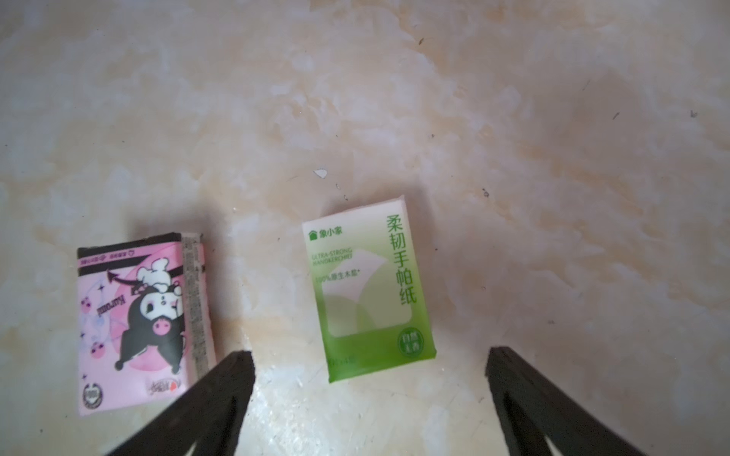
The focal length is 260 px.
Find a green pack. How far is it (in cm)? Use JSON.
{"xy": [366, 279], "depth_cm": 12.3}
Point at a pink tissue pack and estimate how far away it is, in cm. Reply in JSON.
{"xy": [145, 341], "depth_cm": 12.0}
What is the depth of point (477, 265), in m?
0.151
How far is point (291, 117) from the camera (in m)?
0.162
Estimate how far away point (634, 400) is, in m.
0.142
